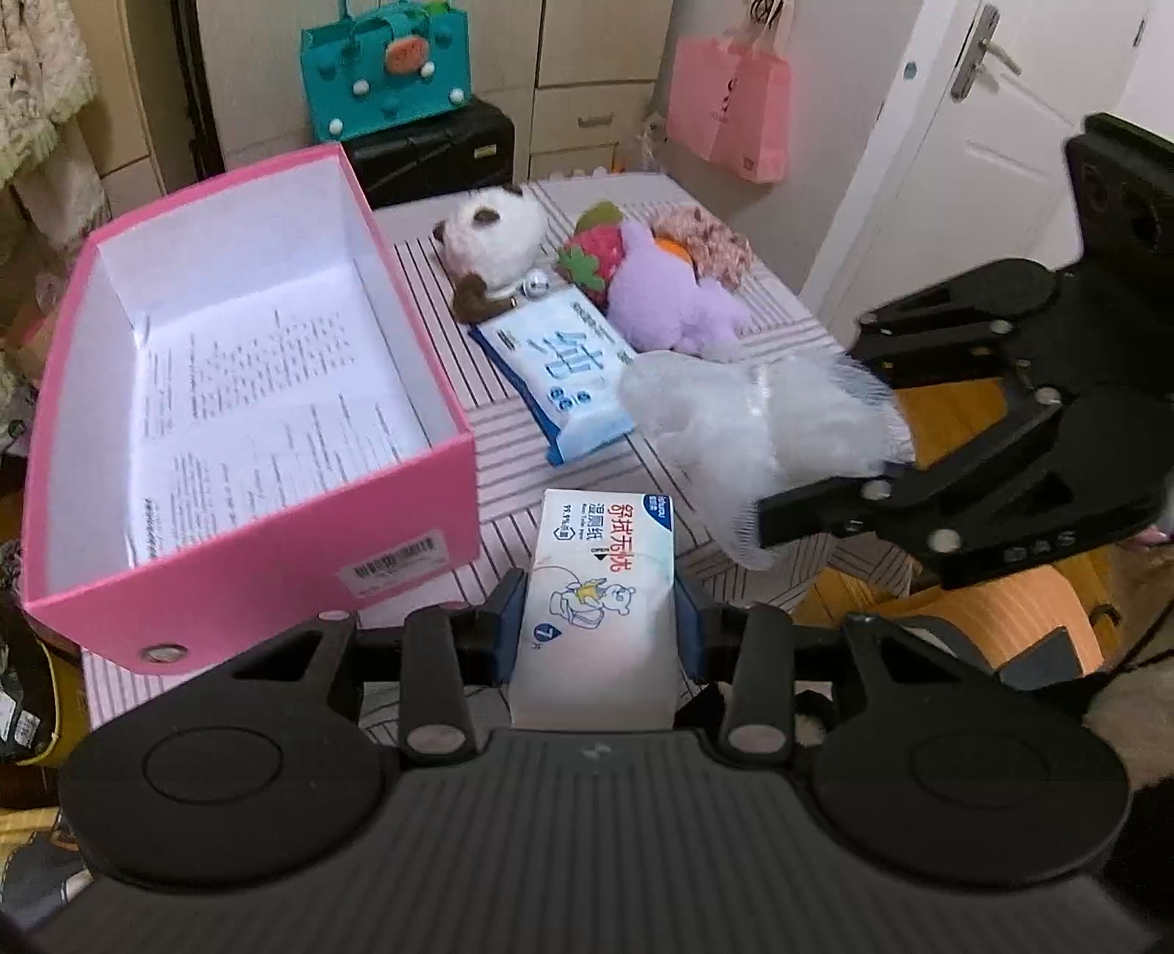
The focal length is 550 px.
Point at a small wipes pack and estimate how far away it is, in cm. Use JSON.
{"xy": [556, 349], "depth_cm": 33.6}
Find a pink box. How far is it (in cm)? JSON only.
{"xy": [254, 439], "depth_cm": 29.1}
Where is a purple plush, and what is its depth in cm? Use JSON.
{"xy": [658, 303], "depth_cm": 35.4}
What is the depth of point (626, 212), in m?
0.489
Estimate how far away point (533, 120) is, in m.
1.110
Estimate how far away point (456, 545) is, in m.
0.247
